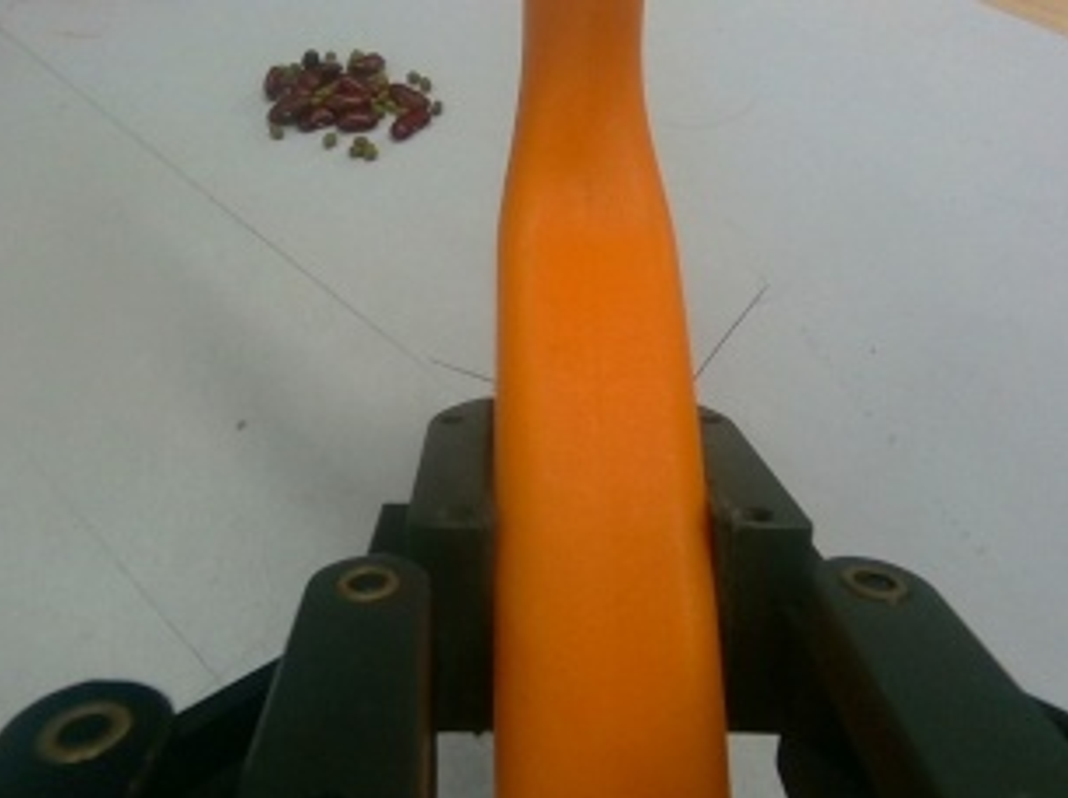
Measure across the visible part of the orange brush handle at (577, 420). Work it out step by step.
Real size ≈ 2.3 cm
Edge pixels: (496, 423), (695, 417)
Size in pixels = sqrt((695 - 496)^2 + (423 - 417)^2) = 199 px
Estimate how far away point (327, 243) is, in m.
0.242
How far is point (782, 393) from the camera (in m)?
0.216
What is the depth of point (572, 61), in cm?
11.5
